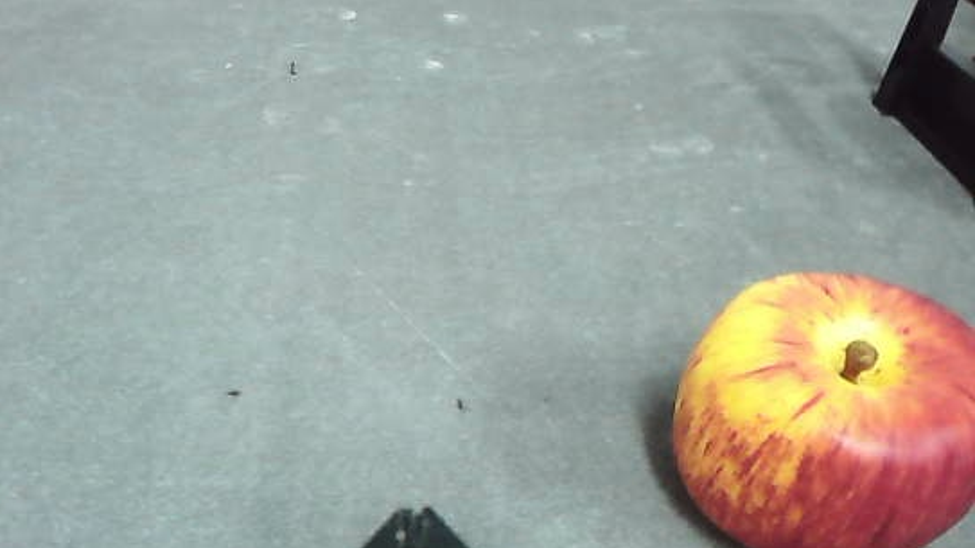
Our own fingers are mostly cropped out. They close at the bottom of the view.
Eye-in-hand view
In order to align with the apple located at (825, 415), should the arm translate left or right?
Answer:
Right.
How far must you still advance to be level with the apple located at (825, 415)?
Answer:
Roughly 2.0 inches.
